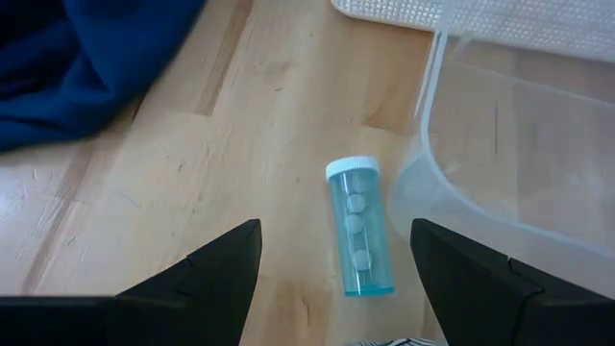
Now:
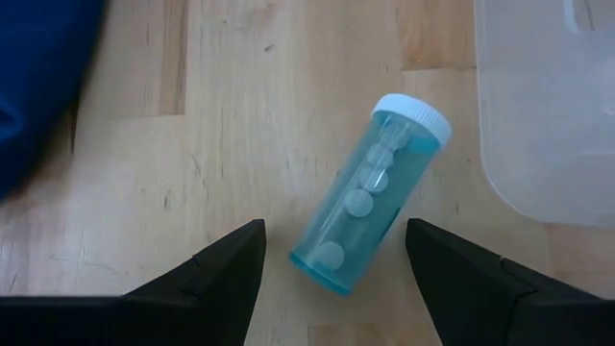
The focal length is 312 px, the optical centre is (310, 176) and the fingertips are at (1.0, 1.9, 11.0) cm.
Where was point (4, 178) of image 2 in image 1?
[88, 125]
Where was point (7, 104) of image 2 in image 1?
[109, 78]
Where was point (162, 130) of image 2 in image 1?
[194, 122]
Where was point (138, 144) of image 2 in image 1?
[175, 127]
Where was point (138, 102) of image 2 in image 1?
[184, 102]
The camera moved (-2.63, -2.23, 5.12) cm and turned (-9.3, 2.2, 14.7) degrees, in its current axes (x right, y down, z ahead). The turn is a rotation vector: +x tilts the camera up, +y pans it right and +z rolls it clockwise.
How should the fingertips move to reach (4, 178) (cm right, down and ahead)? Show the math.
Same point in image 1: (88, 125)
Lens distortion: small
With the camera's turn undone = (88, 125) rotated by (9.3, -2.2, -14.7) degrees = (51, 134)
Disparity in x = 51 - 4 = 47 px
Pixels from centre = 51 - 310 = -259 px
Depth = (focal length * move right - pixels from centre * move ahead) / disparity = (312 * (-2.63) - (-259) * 5.12) / 47 = (-820.56 - (-1326.08)) / 47 = 505.52 / 47 = 10.8 cm
Right of the camera = (x - centre x) * depth / focal length = (4 - 310) * 10.8 / 312 = -10.6 cm
Down from the camera = (y - centre y) * depth / focal length = (178 - 176) * 10.8 / 312 = 0.1 cm
From the fingertips = (right, down, depth) - fingertips = (-10.6, 0.1, 10.8) - (1.0, 1.9, 11.0) = (-11.6, -1.8, -0.2) cm
Between the fingers? no
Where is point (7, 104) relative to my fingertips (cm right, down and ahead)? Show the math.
Same point in image 1: (109, 78)
Lens distortion: small
With the camera's turn undone = (109, 78) rotated by (9.3, -2.2, -14.7) degrees = (53, 78)
Disparity in x = 53 - 7 = 46 px
Pixels from centre = 53 - 310 = -257 px
Depth = (focal length * move right - pixels from centre * move ahead) / disparity = (312 * (-2.63) - (-257) * 5.12) / 46 = (-820.56 - (-1315.84)) / 46 = 495.28 / 46 = 10.8 cm
Right of the camera = (x - centre x) * depth / focal length = (7 - 310) * 10.8 / 312 = -10.5 cm
Down from the camera = (y - centre y) * depth / focal length = (104 - 176) * 10.8 / 312 = -2.5 cm
From the fingertips = (right, down, depth) - fingertips = (-10.5, -2.5, 10.8) - (1.0, 1.9, 11.0) = (-11.5, -4.4, -0.2) cm
Between the fingers? no
